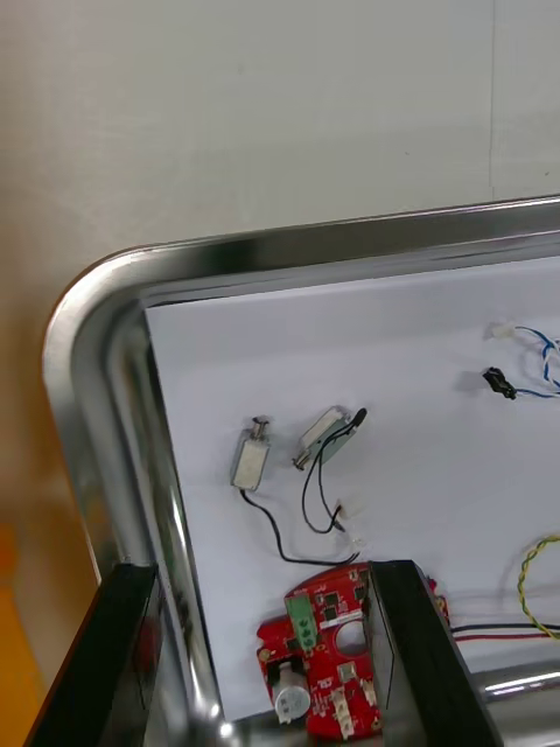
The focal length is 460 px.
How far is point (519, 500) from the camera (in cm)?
20.8
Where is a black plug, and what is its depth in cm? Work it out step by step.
Location: (496, 379)
Edge pixels: (488, 369), (512, 400)
Apparent size = sqrt((512 - 488)**2 + (400 - 369)**2) = 39 px
Actual size ~ 1.6 cm
Distance from the camera = focal length * actual size / apparent size = 460 * 1.6 / 39 = 18.9 cm
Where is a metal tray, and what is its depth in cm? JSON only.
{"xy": [99, 375], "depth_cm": 15.7}
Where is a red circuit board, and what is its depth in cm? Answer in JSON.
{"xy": [341, 693], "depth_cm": 21.3}
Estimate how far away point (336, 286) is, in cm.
17.2
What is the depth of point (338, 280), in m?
0.170
